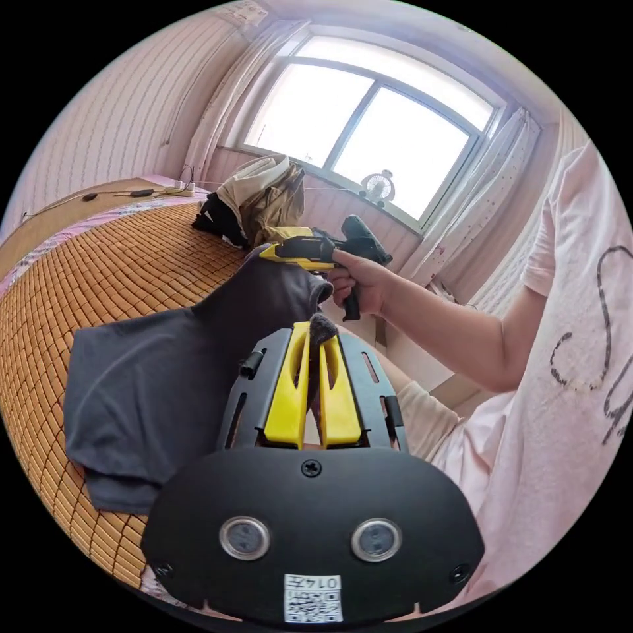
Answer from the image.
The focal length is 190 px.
Is the surface at x=359, y=186 farther from the camera than the surface at x=247, y=182?
A. Yes
B. No
A
Is the surface at x=223, y=262 farther from the camera than the surface at x=467, y=248?
A. No
B. Yes
A
Is the surface at x=281, y=229 farther from the camera than the surface at x=237, y=196?
A. No
B. Yes
B
Give me the depth of the surface at x=442, y=200.
A. 11 inches
B. 23 inches
C. 48 inches
C
how far between the surface at x=223, y=262 and the surface at x=467, y=248
A. 404 inches
B. 71 inches
C. 226 inches
D. 127 inches
B
